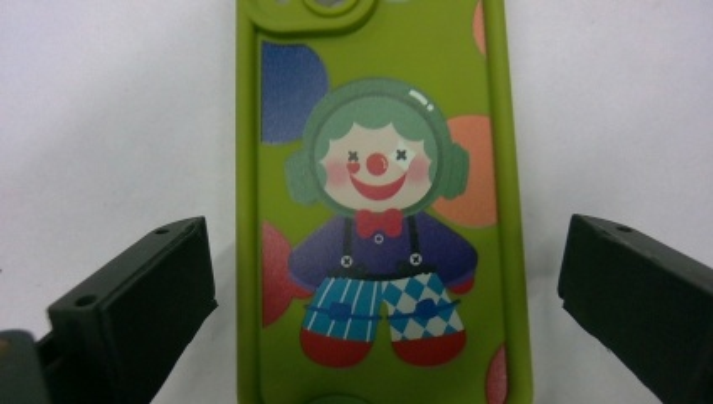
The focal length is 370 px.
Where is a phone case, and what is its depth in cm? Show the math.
Location: (382, 303)
Opposite edges: (237, 202), (518, 202)
Size in the image = 518 − 237 = 281 px
True size ≈ 7.9 cm
Depth = focal length × true size / size in the image = 370 × 7.9 / 281 = 10.4 cm
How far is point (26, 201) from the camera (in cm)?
11.2
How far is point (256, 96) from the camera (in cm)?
10.9
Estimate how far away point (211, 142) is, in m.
0.113
